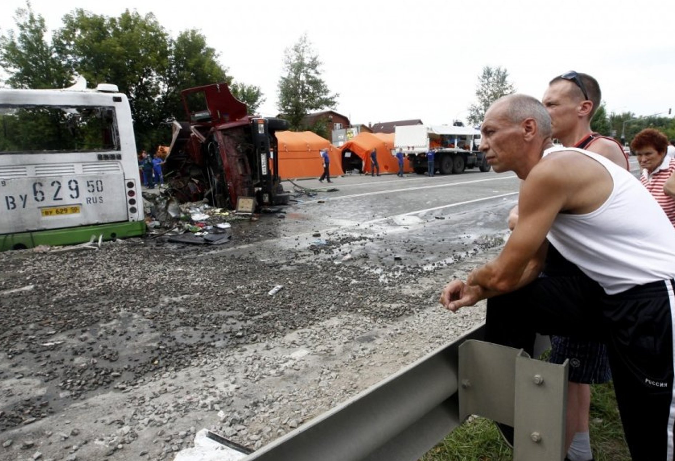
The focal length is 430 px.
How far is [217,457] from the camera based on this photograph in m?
2.45

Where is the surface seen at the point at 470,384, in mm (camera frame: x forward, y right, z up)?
(1902, 584, -673)

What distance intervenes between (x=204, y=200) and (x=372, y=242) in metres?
6.66

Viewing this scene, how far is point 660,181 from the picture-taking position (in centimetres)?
383

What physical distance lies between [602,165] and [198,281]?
17.0 feet

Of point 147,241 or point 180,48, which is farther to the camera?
point 180,48

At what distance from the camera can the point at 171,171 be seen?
1308cm

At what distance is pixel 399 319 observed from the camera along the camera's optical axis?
178 inches

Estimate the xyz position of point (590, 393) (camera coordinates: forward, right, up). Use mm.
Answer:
(2956, 1718, -1105)

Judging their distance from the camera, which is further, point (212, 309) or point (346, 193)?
point (346, 193)

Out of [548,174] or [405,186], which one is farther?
[405,186]

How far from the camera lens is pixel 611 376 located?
7.71 ft

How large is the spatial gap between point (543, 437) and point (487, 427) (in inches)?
43.7

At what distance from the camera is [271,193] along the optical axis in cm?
1250

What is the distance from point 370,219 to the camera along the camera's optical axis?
35.4ft

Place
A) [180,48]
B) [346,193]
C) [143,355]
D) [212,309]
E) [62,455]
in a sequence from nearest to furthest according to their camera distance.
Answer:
[62,455] < [143,355] < [212,309] < [346,193] < [180,48]

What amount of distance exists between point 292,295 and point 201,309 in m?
1.06

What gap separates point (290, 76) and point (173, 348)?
155ft

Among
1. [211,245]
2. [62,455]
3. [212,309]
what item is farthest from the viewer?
[211,245]

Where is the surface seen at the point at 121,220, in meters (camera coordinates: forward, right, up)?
(8.21, -4.12, 0.19)

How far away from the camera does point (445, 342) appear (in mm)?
4001

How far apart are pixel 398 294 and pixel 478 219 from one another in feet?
20.0

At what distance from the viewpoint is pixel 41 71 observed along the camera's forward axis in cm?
2467
